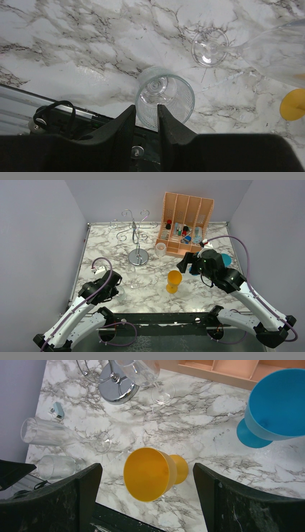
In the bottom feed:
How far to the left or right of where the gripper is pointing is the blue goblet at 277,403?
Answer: Right 181 millimetres
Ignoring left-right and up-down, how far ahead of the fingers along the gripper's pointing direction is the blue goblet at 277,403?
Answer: 107 millimetres
